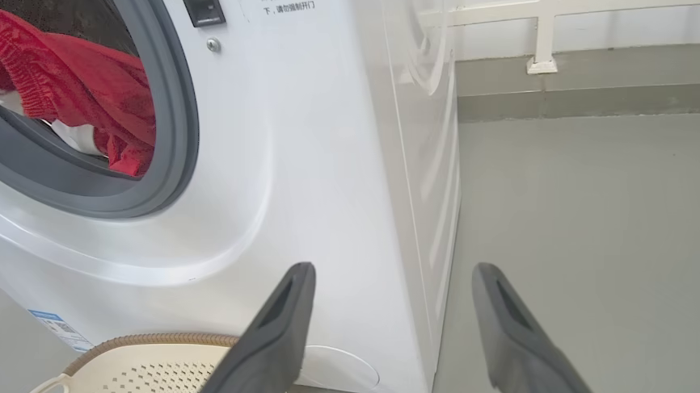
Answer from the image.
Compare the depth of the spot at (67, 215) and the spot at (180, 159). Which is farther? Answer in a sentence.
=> From the camera's viewpoint, the farther of the spot at (67, 215) and the spot at (180, 159) is the spot at (67, 215).
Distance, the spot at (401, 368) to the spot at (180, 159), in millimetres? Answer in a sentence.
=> Measured point to point, the spot at (401, 368) and the spot at (180, 159) are 284 mm apart.
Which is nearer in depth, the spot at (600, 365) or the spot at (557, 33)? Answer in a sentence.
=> Between the spot at (557, 33) and the spot at (600, 365), the nearer to the camera turns out to be the spot at (600, 365).
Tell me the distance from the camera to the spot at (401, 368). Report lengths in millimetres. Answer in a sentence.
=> Seen from the camera, the spot at (401, 368) lies at a depth of 391 mm.
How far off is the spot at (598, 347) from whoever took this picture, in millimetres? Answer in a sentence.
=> From the lens, the spot at (598, 347) is about 455 mm away.
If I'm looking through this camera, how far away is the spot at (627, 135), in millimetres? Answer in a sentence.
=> As far as I can tell, the spot at (627, 135) is 787 mm from the camera.
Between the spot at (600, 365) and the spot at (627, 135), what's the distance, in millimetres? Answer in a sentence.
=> The spot at (600, 365) and the spot at (627, 135) are 560 mm apart.
